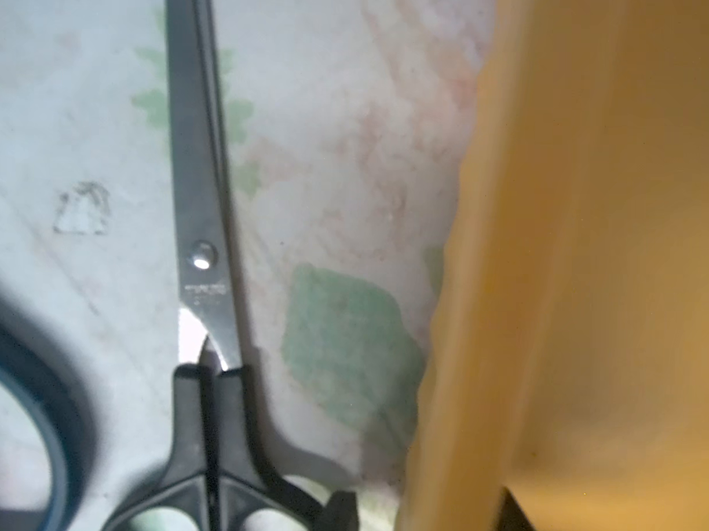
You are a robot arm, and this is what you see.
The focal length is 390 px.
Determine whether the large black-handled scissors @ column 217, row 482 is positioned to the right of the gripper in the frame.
no
